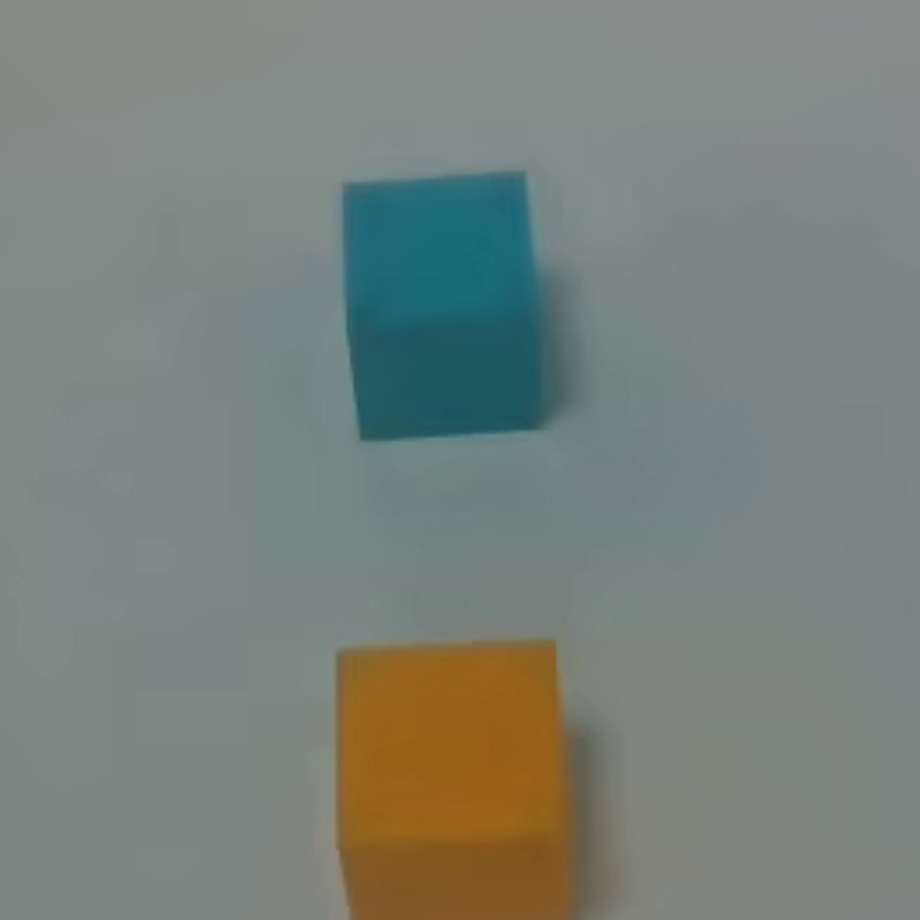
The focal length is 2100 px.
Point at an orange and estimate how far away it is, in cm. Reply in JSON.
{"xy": [456, 788], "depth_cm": 36.4}
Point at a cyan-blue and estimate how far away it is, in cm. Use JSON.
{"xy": [442, 306], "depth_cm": 43.3}
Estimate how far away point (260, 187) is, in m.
0.515
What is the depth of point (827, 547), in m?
0.435
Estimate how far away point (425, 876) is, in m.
0.368
